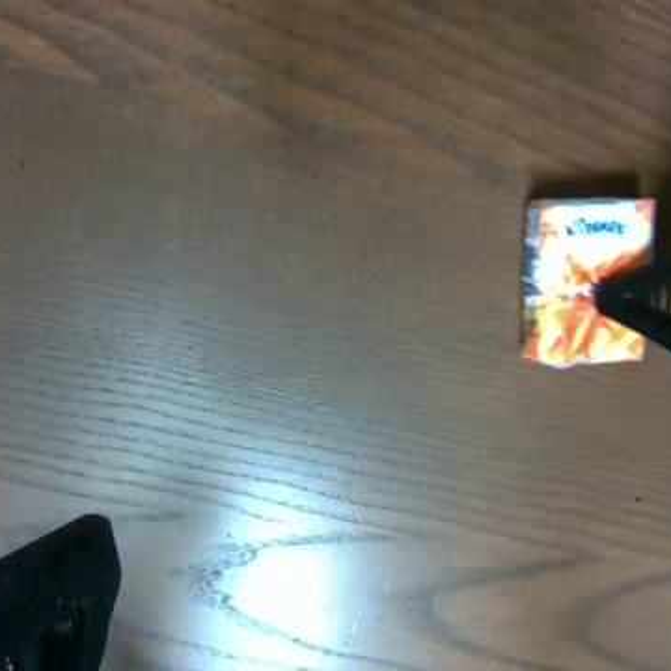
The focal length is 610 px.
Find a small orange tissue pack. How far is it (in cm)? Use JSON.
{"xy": [589, 233], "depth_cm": 26.5}
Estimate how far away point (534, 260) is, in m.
0.271
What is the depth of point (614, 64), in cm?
27.9
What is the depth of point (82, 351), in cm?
26.0
